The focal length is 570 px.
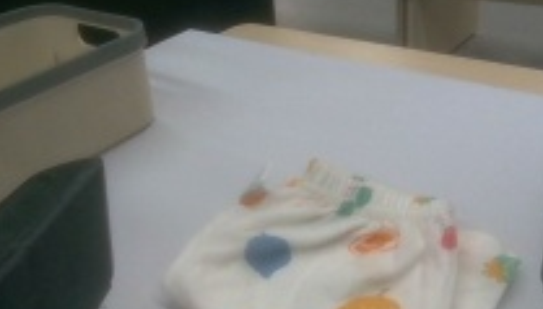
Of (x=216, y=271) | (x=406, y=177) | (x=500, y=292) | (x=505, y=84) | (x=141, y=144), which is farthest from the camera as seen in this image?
(x=505, y=84)

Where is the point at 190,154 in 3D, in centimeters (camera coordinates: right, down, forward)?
(-6.5, 0.0, 45.9)

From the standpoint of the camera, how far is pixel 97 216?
8.9cm

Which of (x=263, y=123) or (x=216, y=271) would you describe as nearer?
(x=216, y=271)

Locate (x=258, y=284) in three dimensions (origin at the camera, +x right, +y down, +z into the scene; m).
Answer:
(-0.007, 0.072, 0.314)

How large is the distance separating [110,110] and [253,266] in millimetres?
218

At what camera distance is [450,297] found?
285 millimetres

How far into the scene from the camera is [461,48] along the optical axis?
2228 millimetres

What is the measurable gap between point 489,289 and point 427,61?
14.91 inches

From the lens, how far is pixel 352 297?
0.295 meters

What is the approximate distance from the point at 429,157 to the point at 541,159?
0.253ft

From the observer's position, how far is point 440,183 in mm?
389

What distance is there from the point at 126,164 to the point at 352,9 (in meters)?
2.496

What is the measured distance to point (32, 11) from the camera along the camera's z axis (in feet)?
1.903

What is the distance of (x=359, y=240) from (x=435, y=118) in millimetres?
179

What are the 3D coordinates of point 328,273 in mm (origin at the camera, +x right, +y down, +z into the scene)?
(32, 66, 312)

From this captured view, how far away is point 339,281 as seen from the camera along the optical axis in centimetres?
30.5

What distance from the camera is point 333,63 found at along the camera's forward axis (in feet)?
1.916

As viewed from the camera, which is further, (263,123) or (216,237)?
(263,123)

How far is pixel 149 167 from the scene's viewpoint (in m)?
0.451

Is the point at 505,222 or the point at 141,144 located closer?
the point at 505,222

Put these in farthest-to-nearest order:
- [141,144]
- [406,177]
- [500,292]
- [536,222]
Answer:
[141,144] > [406,177] > [536,222] > [500,292]

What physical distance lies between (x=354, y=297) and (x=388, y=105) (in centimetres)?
23.8
